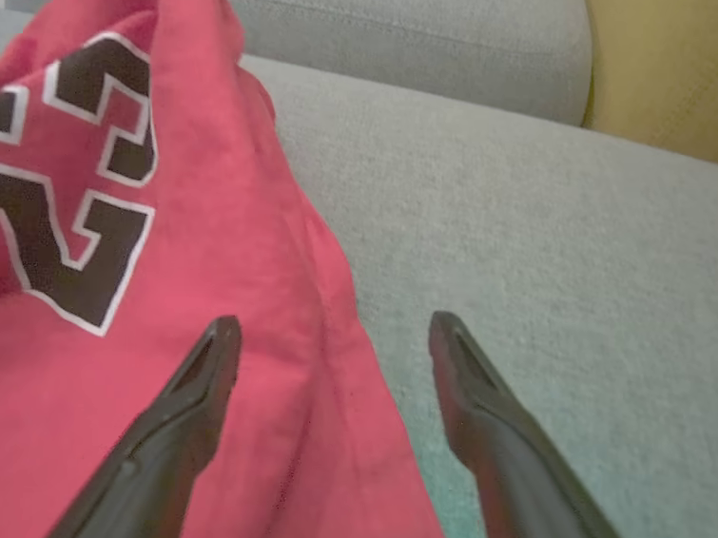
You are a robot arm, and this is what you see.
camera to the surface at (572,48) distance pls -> 41.7 cm
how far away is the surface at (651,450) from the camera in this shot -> 14.7 cm
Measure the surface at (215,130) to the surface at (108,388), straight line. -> 7.6 cm
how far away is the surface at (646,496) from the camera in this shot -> 13.8 cm
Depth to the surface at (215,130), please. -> 12.4 cm
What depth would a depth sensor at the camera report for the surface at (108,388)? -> 12.2 cm
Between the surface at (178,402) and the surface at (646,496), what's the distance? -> 13.7 cm
